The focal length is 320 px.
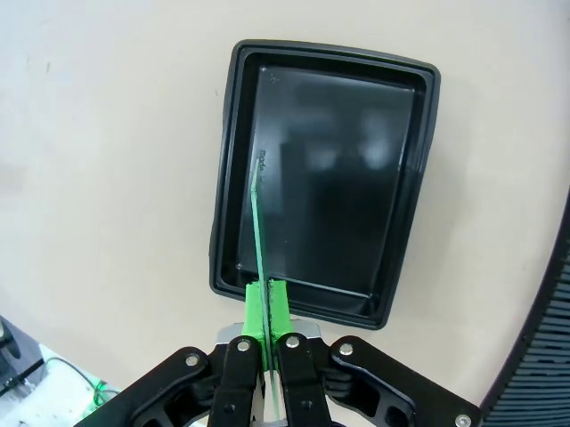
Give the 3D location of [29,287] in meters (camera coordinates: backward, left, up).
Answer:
(-0.353, 0.369, -0.097)

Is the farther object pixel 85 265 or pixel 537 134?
pixel 85 265

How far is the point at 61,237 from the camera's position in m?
0.311

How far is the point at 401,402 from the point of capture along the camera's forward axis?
8.0cm

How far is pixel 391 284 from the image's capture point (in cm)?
21.6

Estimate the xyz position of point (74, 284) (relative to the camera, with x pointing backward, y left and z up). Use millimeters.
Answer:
(-323, 254, -76)

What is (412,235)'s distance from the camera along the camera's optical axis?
232 millimetres

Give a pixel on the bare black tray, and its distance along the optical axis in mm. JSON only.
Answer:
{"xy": [405, 187], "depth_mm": 207}

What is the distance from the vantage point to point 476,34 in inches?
7.24

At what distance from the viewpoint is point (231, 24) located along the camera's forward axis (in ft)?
0.725

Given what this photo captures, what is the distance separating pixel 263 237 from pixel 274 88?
0.379 feet

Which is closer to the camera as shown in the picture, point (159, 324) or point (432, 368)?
point (432, 368)

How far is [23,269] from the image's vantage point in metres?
0.347

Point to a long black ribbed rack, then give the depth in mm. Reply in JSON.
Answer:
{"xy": [548, 338], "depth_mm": 204}

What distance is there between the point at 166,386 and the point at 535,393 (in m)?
0.337

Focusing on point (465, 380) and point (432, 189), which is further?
point (465, 380)

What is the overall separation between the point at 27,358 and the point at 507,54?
320.7cm

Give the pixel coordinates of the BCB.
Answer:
[256, 227]

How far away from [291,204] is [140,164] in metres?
0.141

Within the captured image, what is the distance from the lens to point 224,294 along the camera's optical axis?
9.53 inches
